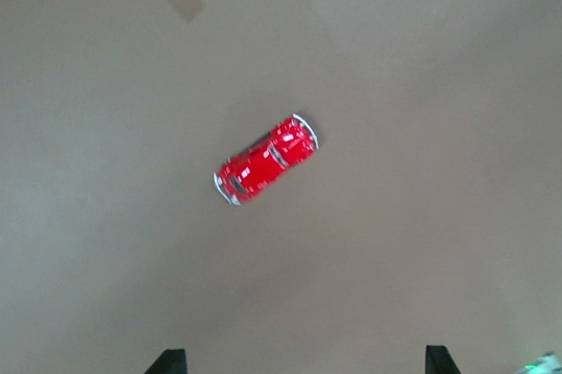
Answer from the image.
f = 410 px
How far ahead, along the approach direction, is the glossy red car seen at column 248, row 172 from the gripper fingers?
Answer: 10.3in
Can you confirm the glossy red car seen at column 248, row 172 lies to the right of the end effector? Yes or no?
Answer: no
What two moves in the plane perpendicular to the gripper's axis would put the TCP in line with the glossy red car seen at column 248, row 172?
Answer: 3.1in left / 2.8in up
